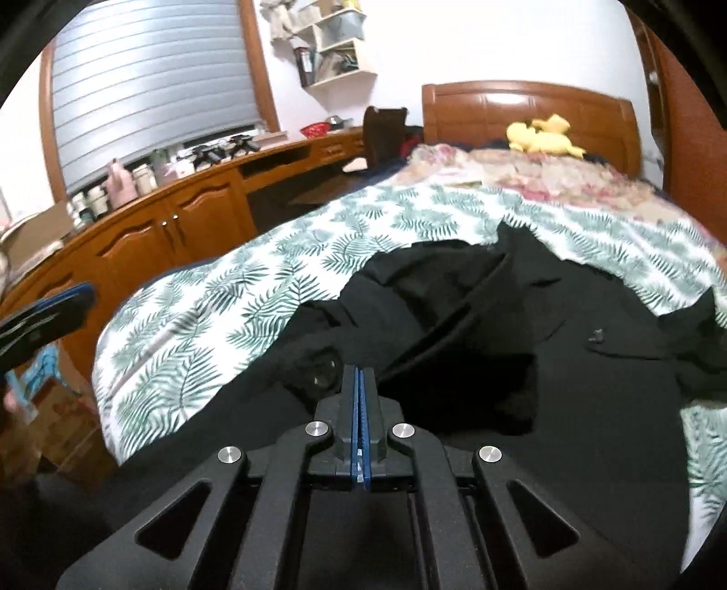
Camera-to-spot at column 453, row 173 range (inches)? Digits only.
41.6
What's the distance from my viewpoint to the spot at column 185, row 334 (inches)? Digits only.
14.6
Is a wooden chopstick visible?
nope
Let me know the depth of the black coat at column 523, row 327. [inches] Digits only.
6.4
